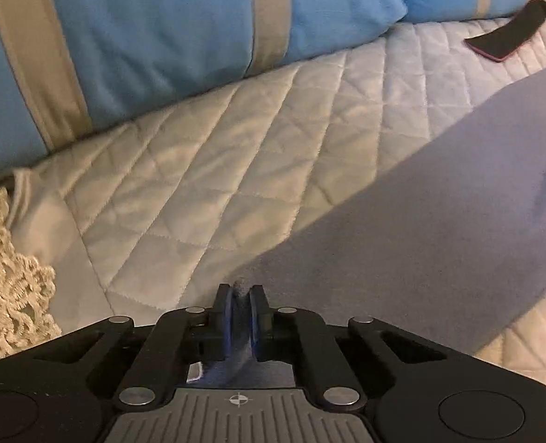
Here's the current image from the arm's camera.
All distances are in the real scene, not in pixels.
The Euclidean distance from the spot at 83,9 to the spot at 352,135 measures 22.6cm.
The Euclidean distance from the spot at 531,184 to the spot at 450,48 measures 22.5cm.
The Euclidean distance from the spot at 107,100 to the spot at 496,204 measures 30.1cm.
Relative to the camera, the spot at 107,100 sits at a depth of 24.5cm.
